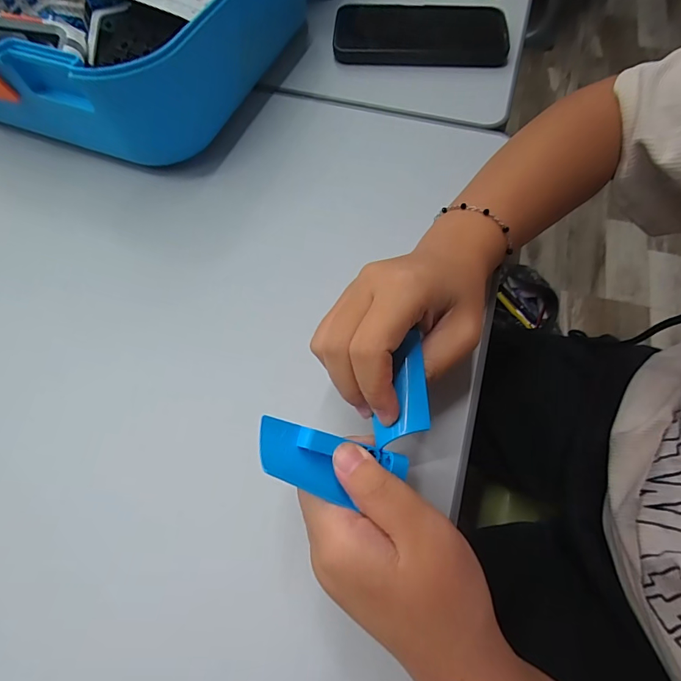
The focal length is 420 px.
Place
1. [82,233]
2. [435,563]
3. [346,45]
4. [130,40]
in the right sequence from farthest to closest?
[130,40], [82,233], [346,45], [435,563]

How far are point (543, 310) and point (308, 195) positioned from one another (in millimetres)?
581

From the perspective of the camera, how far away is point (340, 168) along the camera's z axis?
1.375 ft

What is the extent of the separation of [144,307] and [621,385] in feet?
1.753

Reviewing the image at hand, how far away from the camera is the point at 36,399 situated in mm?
495

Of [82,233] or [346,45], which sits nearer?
[346,45]

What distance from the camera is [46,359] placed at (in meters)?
0.491

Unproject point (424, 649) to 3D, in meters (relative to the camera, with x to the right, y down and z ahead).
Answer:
(0.034, 0.122, 0.173)

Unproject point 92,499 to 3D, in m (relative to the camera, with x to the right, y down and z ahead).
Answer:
(-0.289, 0.184, 0.522)

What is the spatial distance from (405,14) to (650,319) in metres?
0.840

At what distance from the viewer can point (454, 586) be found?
0.172 metres

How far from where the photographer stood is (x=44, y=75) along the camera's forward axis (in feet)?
0.971

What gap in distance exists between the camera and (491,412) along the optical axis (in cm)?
44.4

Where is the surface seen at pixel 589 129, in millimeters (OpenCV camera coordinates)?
(181, -154, 281)

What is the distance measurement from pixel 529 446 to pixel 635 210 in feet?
0.789

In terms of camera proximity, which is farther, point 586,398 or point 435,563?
point 586,398

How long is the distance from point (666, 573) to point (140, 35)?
0.713 metres

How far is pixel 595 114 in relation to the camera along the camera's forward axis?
28.4 cm

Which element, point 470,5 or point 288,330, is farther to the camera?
point 288,330

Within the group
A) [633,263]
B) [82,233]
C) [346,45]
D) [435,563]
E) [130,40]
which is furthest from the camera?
[633,263]

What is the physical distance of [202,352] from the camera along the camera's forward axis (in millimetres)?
563

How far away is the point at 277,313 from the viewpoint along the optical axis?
0.561 metres

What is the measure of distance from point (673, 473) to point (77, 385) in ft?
1.907
